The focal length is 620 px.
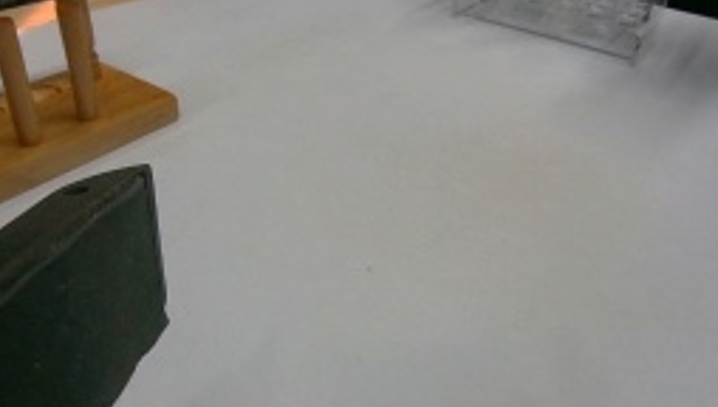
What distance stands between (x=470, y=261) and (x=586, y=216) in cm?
7.0

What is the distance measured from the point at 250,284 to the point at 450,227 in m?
0.091

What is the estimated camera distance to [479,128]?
34.9 cm

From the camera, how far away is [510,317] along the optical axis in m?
0.232

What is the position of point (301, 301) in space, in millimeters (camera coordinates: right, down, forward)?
(-21, 36, 236)

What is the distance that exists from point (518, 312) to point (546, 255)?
3.8 centimetres

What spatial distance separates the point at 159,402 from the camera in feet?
0.651

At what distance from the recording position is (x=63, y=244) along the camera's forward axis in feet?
0.223

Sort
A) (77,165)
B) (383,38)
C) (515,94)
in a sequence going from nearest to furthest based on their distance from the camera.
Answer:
(77,165), (515,94), (383,38)

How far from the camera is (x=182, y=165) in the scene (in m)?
0.305

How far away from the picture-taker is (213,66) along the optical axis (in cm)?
39.9

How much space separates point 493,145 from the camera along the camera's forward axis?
0.334 meters

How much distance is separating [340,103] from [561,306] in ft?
0.612

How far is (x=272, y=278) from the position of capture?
0.244m

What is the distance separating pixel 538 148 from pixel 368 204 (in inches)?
4.40

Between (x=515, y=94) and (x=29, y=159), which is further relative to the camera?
(x=515, y=94)

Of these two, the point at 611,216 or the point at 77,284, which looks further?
the point at 611,216

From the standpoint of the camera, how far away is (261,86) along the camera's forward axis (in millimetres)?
380

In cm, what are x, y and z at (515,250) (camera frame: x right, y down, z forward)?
(6.8, 2.0, 26.3)

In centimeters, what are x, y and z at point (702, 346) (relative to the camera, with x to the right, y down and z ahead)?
(12.9, 5.4, 22.3)

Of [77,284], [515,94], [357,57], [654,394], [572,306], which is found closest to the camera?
[77,284]

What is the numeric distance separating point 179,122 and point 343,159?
0.311 feet

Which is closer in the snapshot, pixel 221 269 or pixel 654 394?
pixel 654 394
